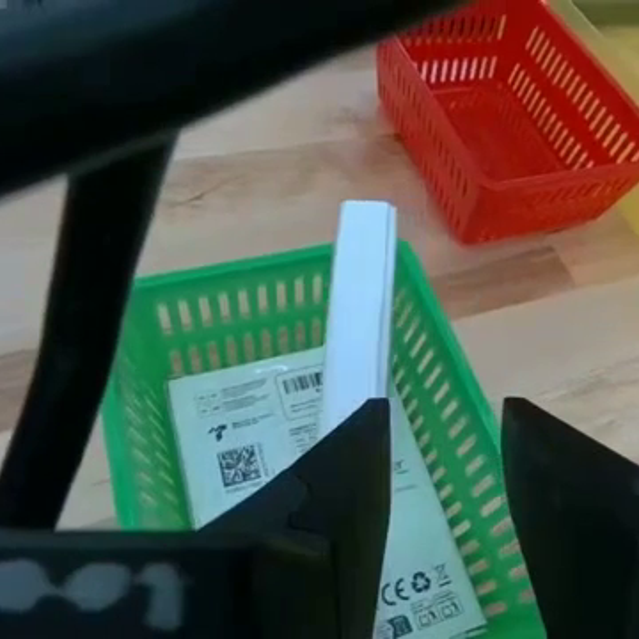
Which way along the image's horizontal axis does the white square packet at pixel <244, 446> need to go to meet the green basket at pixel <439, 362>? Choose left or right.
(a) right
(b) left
a
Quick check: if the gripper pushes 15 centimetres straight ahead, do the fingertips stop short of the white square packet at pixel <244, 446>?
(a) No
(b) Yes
a
